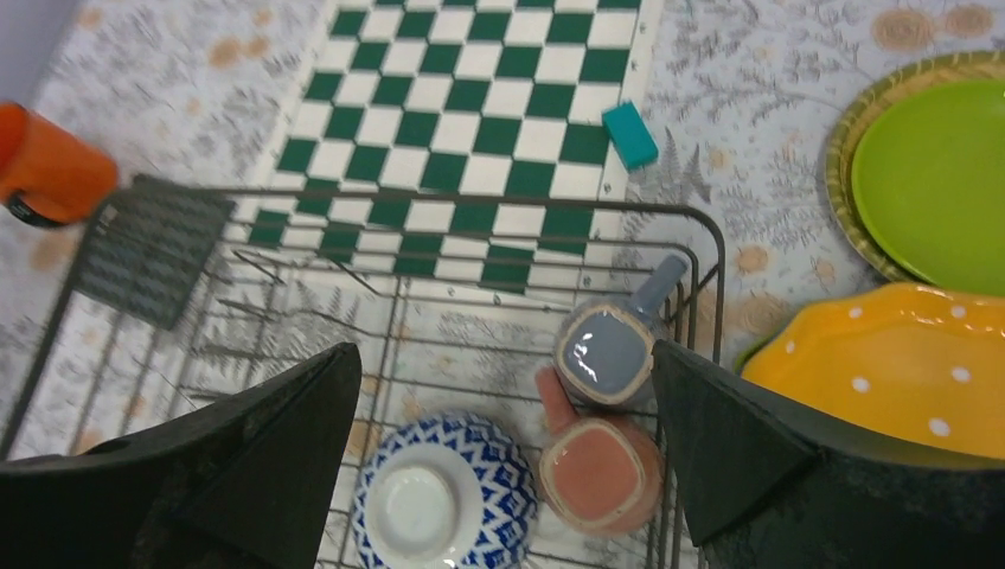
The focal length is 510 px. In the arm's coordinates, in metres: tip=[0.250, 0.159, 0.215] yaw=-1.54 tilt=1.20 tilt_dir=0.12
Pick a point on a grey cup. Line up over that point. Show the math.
Grey cup: at (612, 328)
Spot straight below the gripper: (563, 397)
Gap right in the image ≈ 0.027 m
Gap up in the image ≈ 0.028 m
Image right, in the arm's axes = (cos(yaw), sin(yaw)) = (cos(-1.54), sin(-1.54)) = (0.031, -1.000)
Image up, in the arm's axes = (-sin(yaw), cos(yaw)) = (1.000, 0.031)
Move = gap right × image right + gap up × image up = 0.027 × (0.031, -1.000) + 0.028 × (1.000, 0.031) = (0.029, -0.026) m
New position = tip + move = (0.250, 0.159) + (0.029, -0.026) = (0.279, 0.133) m
Length of the move = √(0.029² + (-0.026)²) = 0.039 m
Lined up already (within 0.02 m)? 0.039 ≥ 0.02, so no
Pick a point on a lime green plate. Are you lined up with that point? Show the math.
Lime green plate: at (929, 154)
Spot straight below the gripper: (563, 397)
Gap right in the image ≈ 0.230 m
Gap up in the image ≈ 0.152 m
Image right, in the arm's axes = (cos(yaw), sin(yaw)) = (cos(-1.54), sin(-1.54)) = (0.031, -1.000)
Image up, in the arm's axes = (-sin(yaw), cos(yaw)) = (1.000, 0.031)
Move = gap right × image right + gap up × image up = 0.230 × (0.031, -1.000) + 0.152 × (1.000, 0.031) = (0.159, -0.225) m
New position = tip + move = (0.250, 0.159) + (0.159, -0.225) = (0.409, -0.066) m
Length of the move = √(0.159² + (-0.225)²) = 0.276 m
Lined up (within 0.02 m)? 0.276 ≥ 0.02, so no
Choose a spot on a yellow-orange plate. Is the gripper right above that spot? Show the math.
Yellow-orange plate: at (888, 356)
Spot straight below the gripper: (563, 397)
Gap right in the image ≈ 0.174 m
Gap up in the image ≈ 0.023 m
Image right, in the arm's axes = (cos(yaw), sin(yaw)) = (cos(-1.54), sin(-1.54)) = (0.031, -1.000)
Image up, in the arm's axes = (-sin(yaw), cos(yaw)) = (1.000, 0.031)
Move = gap right × image right + gap up × image up = 0.174 × (0.031, -1.000) + 0.023 × (1.000, 0.031) = (0.028, -0.173) m
New position = tip + move = (0.250, 0.159) + (0.028, -0.173) = (0.278, -0.014) m
Length of the move = √(0.028² + (-0.173)²) = 0.175 m
Lined up (within 0.02 m)? 0.175 ≥ 0.02, so no
